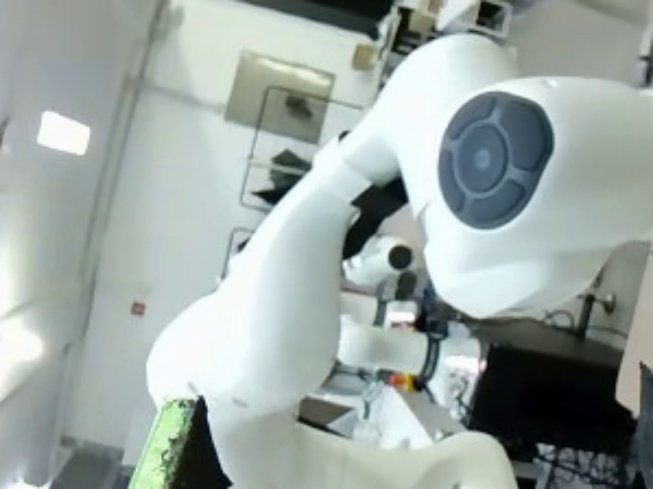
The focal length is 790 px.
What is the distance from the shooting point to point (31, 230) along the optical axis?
2.581m

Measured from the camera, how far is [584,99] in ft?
1.228

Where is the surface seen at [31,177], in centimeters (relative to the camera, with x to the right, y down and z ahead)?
(-96.6, -20.9, 246.2)

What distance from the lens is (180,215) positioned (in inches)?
127.87

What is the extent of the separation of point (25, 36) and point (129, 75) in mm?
1000

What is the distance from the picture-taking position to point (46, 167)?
2.545 metres

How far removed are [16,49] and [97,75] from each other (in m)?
0.680

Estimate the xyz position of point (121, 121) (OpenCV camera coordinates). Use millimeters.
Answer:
(-848, -498, 3150)

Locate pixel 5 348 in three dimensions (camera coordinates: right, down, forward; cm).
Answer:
(-111.1, 36.0, 256.9)

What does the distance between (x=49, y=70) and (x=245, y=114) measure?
100.2cm

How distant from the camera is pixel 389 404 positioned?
73.50 inches

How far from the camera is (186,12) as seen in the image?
10.119 ft

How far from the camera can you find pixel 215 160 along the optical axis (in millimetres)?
3209

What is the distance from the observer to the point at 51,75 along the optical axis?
2370 millimetres

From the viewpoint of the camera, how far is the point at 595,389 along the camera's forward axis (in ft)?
5.153
